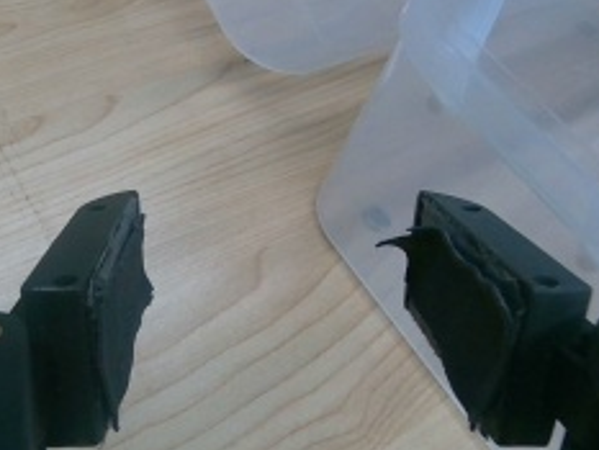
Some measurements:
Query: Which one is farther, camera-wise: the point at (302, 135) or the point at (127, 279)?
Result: the point at (302, 135)
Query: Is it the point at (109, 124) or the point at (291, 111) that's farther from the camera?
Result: the point at (291, 111)
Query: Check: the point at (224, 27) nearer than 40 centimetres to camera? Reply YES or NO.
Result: YES
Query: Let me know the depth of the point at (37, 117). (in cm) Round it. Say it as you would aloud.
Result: twenty-two centimetres
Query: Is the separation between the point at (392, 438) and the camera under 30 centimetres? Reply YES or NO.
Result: YES
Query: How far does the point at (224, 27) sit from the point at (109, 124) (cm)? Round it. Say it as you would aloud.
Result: nine centimetres
